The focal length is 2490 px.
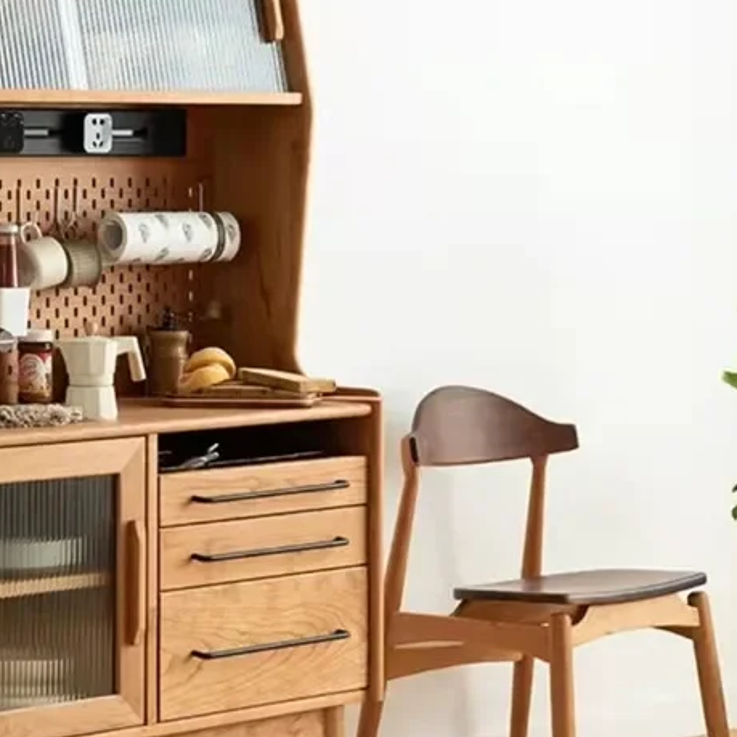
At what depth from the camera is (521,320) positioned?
5102mm

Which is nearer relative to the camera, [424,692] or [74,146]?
[74,146]

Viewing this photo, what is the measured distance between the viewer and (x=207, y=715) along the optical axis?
4.01 metres

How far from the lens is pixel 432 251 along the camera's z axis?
492 cm

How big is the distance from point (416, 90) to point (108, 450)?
130cm

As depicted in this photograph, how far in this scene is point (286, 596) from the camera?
4103mm

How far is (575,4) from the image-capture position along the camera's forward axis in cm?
514

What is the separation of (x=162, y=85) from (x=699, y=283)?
175cm

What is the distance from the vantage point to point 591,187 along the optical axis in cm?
522

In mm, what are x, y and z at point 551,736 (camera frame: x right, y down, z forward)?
(364, 733, 4991)

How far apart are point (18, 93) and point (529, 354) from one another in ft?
5.16

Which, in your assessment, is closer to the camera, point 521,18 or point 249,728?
point 249,728

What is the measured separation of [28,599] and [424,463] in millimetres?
1107

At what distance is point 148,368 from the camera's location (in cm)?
436

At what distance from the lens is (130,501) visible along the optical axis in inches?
153

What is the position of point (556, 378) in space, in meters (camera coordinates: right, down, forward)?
(0.39, 0.02, 5.17)

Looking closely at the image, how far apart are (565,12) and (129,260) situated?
1327mm

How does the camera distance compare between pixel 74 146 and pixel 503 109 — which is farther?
pixel 503 109

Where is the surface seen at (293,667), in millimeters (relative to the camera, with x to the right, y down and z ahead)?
(-125, 495, 4126)

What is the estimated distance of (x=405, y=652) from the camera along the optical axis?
4.60 m

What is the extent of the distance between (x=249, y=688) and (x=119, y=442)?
49cm
